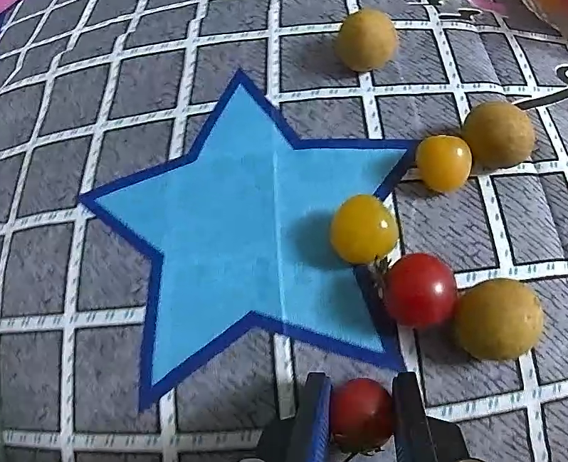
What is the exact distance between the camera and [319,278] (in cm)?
14.3

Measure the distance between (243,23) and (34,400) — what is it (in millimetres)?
189

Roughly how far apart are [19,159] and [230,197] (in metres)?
0.115

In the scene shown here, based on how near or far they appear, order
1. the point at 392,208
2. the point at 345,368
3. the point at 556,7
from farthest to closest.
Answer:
the point at 556,7 → the point at 392,208 → the point at 345,368

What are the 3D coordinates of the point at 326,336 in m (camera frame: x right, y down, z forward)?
(0.013, 0.033, 0.134)

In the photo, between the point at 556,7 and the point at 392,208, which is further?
the point at 556,7

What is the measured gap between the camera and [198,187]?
0.535 ft

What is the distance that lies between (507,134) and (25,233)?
192 mm

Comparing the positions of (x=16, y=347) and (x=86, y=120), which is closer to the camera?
(x=16, y=347)

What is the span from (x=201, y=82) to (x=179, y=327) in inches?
4.27

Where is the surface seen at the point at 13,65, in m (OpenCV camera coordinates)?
(-0.169, -0.103, 0.218)

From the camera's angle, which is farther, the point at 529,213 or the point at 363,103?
the point at 363,103

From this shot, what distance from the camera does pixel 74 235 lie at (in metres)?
0.161

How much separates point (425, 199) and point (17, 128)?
19.8 centimetres

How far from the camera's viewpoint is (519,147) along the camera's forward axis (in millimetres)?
139

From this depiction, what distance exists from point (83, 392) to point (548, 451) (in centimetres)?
15.7

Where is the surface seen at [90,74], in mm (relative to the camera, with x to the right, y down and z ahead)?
(-101, -80, 200)

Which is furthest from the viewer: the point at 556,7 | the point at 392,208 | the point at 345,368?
the point at 556,7

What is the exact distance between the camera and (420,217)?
14.9 centimetres

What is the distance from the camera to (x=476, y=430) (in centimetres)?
11.6

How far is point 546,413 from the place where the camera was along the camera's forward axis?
114 mm

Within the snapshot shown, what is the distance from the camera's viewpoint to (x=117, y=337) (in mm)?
141

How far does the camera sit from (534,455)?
10.9 centimetres
